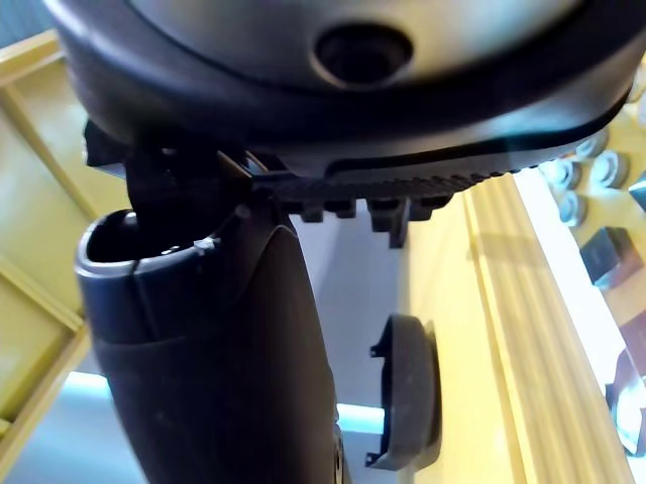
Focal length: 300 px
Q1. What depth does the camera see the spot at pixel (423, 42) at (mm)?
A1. 47

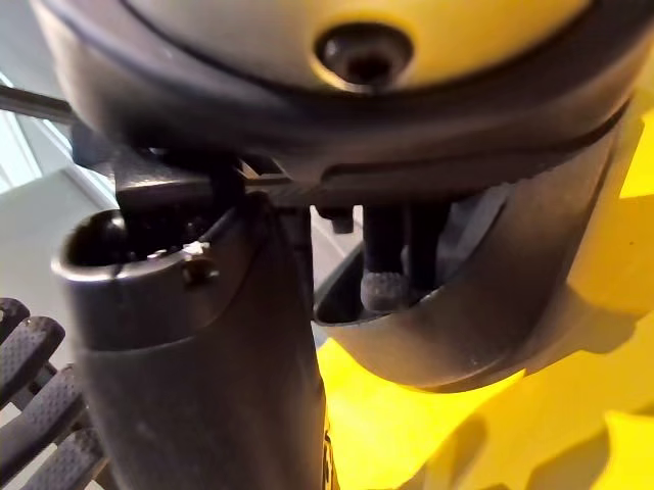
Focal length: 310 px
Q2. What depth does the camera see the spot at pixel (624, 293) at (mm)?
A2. 126

